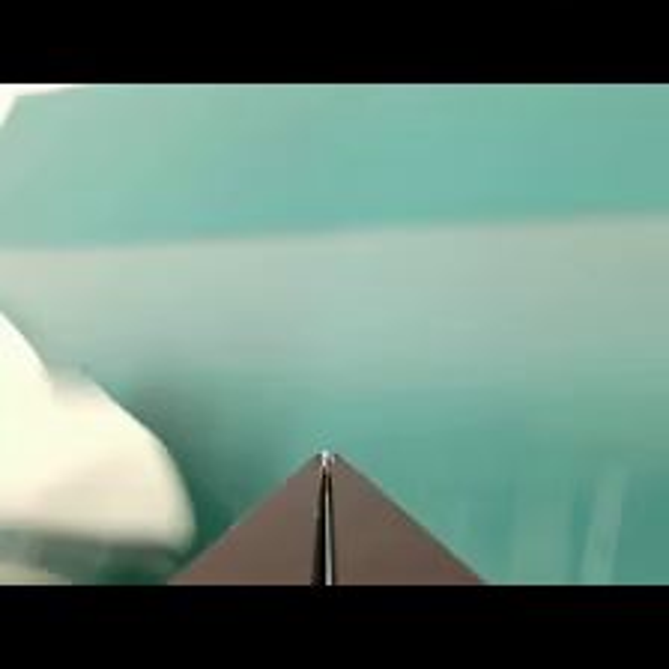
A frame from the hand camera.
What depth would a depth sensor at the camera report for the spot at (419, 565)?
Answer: roughly 112 mm
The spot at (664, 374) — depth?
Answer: roughly 534 mm
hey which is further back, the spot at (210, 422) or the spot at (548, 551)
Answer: the spot at (210, 422)
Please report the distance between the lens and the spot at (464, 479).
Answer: roughly 549 mm
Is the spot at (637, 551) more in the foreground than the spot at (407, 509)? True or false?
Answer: true
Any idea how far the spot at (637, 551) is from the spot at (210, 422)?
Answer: roughly 384 mm
